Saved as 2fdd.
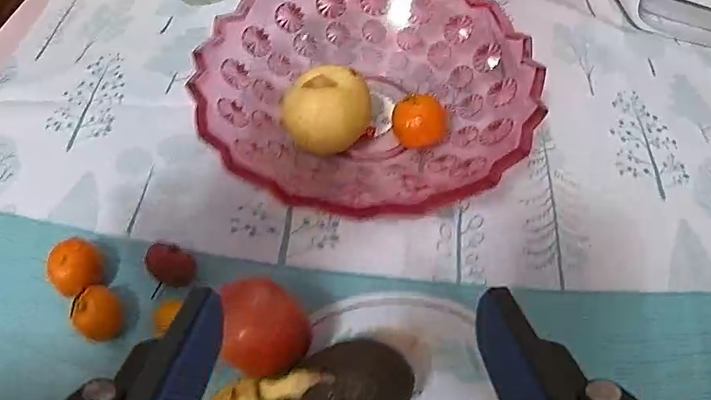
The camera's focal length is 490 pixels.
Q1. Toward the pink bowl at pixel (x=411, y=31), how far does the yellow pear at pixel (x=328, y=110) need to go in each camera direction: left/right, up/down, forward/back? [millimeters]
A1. 75 mm to the right / 88 mm up / 95 mm forward.

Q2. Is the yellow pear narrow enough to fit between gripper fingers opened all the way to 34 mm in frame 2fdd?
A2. No.

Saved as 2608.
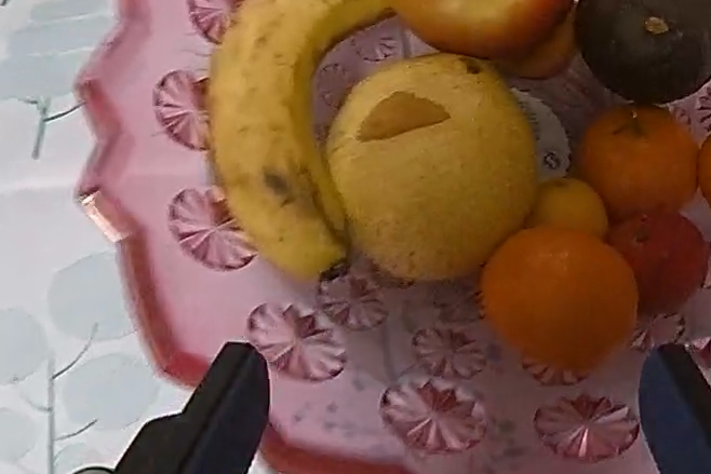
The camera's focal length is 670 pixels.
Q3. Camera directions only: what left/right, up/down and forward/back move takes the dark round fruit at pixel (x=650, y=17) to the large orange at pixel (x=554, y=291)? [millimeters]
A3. 34 mm to the left / 80 mm down / 17 mm back.

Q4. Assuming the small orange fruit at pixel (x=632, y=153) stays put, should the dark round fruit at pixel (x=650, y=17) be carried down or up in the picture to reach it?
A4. Down.

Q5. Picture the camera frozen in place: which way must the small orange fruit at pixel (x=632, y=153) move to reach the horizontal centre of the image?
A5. Left.

